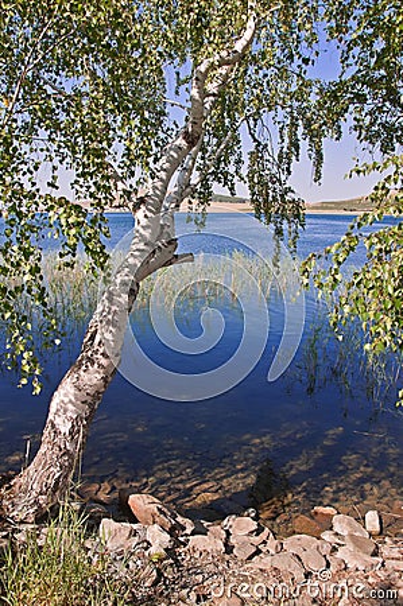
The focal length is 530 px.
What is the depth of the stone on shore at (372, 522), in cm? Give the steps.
Edge pixels: (372, 509), (372, 535)
True size: about 27.8 cm
Size in the image = 535 - 509 = 26 px
Distance from the camera = focal length * true size / size in the image = 530 * 27.8 / 26 = 566.7 cm
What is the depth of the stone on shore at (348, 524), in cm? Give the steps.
Edge pixels: (332, 529), (367, 532)
True size: about 36.2 cm
Size in the image = sqrt((367 - 332)^2 + (532 - 529)^2) = 35 px
Distance from the camera = focal length * true size / size in the image = 530 * 36.2 / 35 = 548.2 cm
